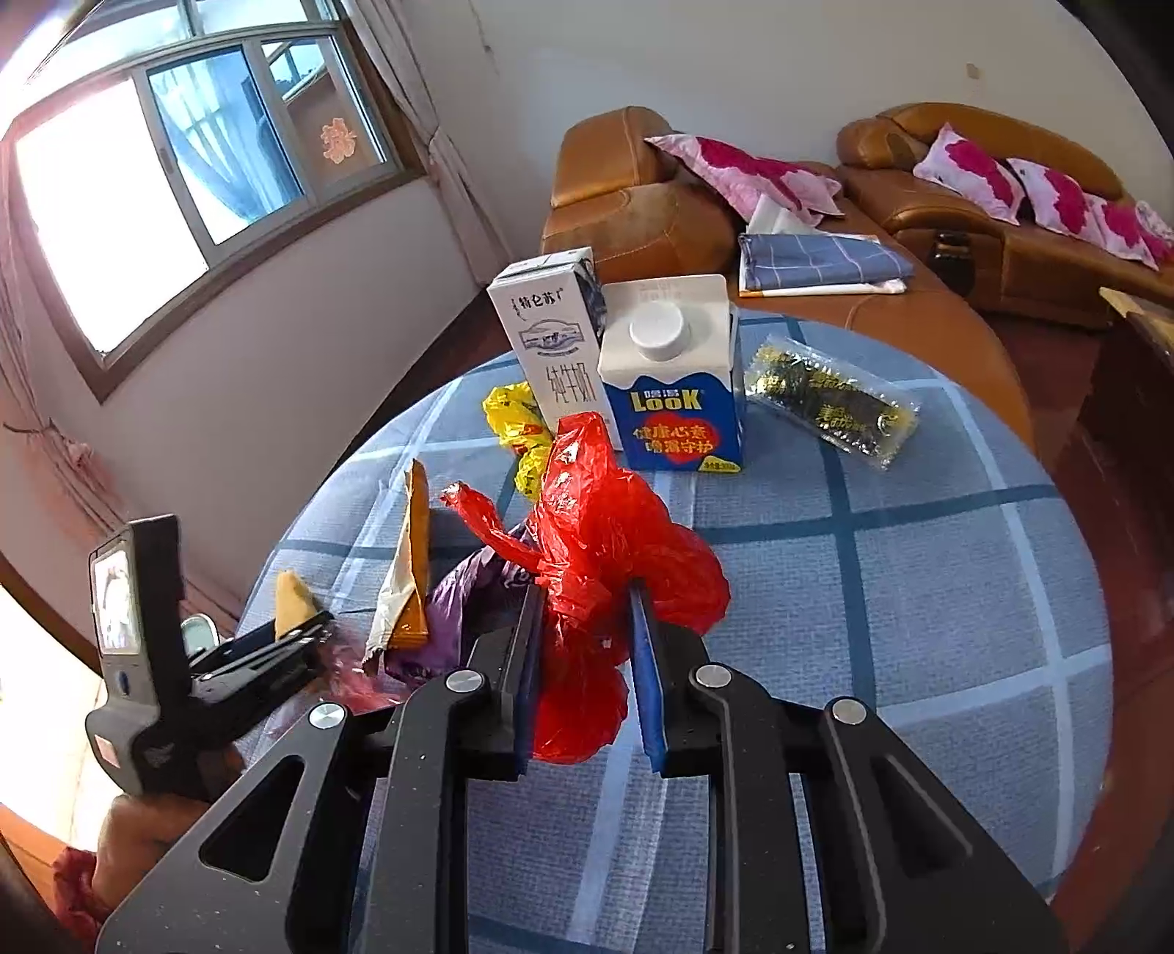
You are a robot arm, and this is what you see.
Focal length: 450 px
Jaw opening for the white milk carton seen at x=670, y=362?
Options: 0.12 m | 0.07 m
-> 0.07 m
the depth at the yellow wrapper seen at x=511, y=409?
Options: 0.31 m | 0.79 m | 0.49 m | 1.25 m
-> 0.31 m
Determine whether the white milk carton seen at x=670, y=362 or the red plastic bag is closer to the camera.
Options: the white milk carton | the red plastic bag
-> the red plastic bag
